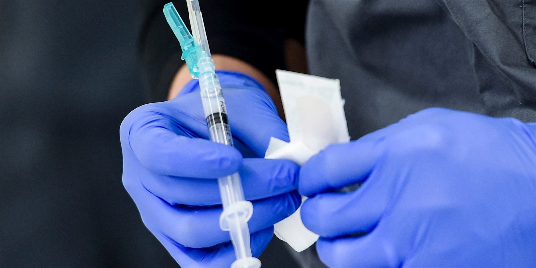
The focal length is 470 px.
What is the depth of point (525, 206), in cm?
21.4
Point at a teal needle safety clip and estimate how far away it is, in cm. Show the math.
Pixel: (184, 40)
Edge pixels: (167, 3), (198, 76)
Span in the image = sqrt((198 - 167)^2 + (76 - 3)^2) = 79 px
Real span: about 4.2 cm
Distance = focal length * real span / span in the image = 470 * 4.2 / 79 = 25.0 cm
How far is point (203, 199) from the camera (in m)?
0.234
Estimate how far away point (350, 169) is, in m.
0.222
